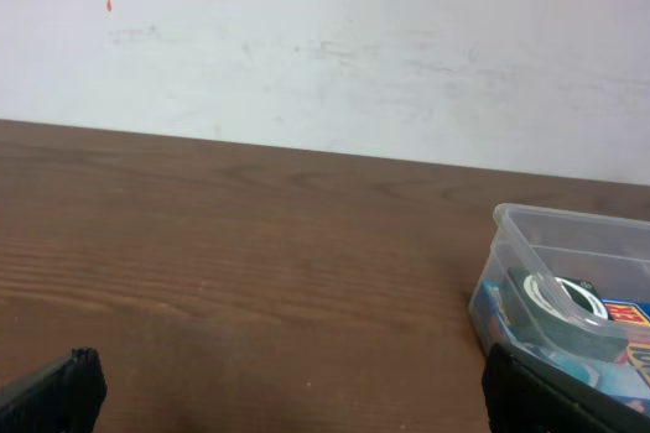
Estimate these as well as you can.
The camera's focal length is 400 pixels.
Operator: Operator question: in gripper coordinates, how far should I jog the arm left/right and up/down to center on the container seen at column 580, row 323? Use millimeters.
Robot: 168 mm right, 78 mm down
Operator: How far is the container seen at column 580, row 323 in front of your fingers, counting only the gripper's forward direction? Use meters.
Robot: 0.108 m
